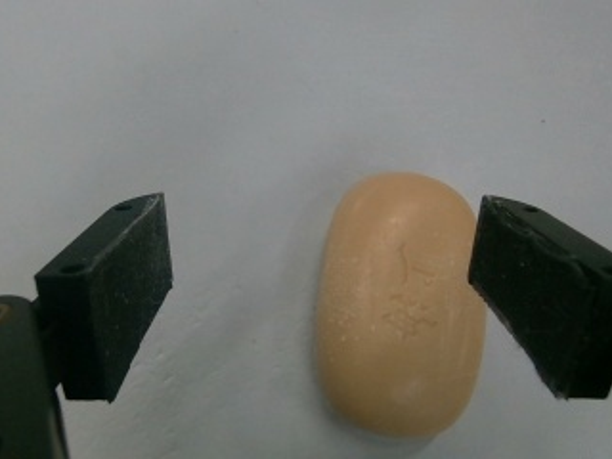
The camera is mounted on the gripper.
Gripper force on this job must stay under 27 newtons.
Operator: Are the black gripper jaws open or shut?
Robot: They are open
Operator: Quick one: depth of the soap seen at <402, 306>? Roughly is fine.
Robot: The soap seen at <402, 306> appears at a camera distance of 5 inches.
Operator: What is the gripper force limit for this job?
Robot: Under 27 newtons
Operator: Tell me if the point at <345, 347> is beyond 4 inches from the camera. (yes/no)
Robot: Yes.
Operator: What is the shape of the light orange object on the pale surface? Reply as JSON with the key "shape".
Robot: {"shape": "rounded oblong"}
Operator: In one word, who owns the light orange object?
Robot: Unknown
